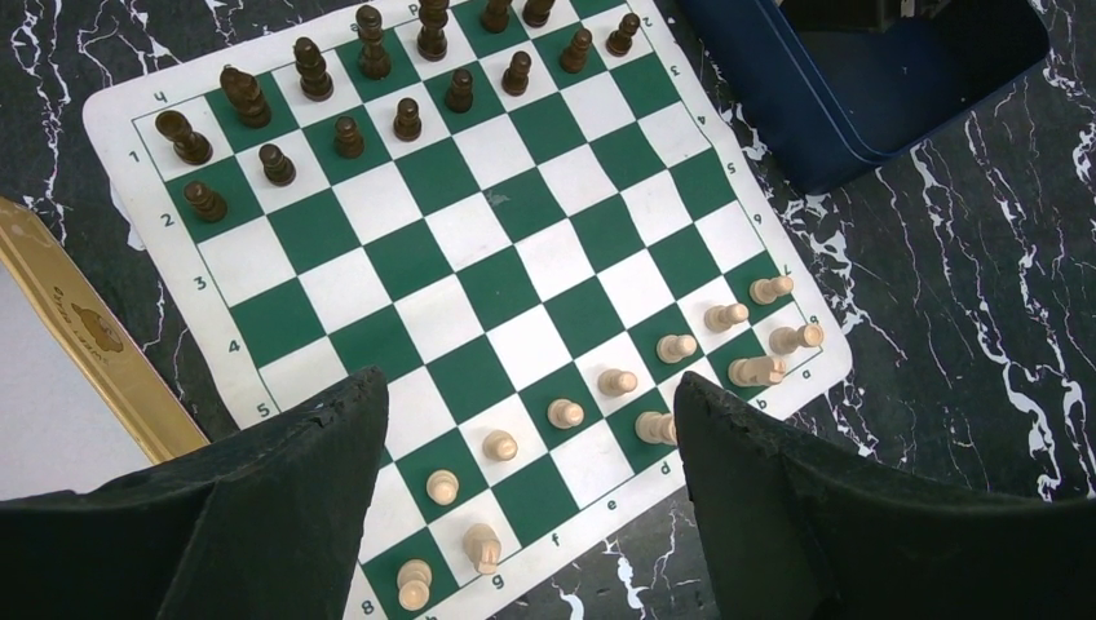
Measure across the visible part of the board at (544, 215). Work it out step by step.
True size ≈ 33.4 cm
Edge pixels: (220, 394), (720, 119)
Size in pixels = √((720 - 220)² + (394 - 119)²) = 571 px
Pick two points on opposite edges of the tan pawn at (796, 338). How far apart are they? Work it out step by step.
True size ≈ 3.2 cm
Edge pixels: (769, 342), (823, 336)
Size in pixels = √((823 - 769)² + (342 - 336)²) = 54 px
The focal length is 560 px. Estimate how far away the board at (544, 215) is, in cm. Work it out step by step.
Distance = focal length · true size / size in pixels = 560 · 33.4 / 571 = 32.8 cm
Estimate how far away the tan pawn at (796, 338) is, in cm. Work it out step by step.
Distance = focal length · true size / size in pixels = 560 · 3.2 / 54 = 33.2 cm
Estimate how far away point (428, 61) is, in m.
0.326
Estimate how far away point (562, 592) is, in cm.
29.8
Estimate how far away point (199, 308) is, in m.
0.280
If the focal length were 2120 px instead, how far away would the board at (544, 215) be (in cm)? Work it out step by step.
Distance = focal length · true size / size in pixels = 2120 · 33.4 / 571 = 124.0 cm
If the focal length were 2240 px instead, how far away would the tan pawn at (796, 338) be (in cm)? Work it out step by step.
Distance = focal length · true size / size in pixels = 2240 · 3.2 / 54 = 132.7 cm
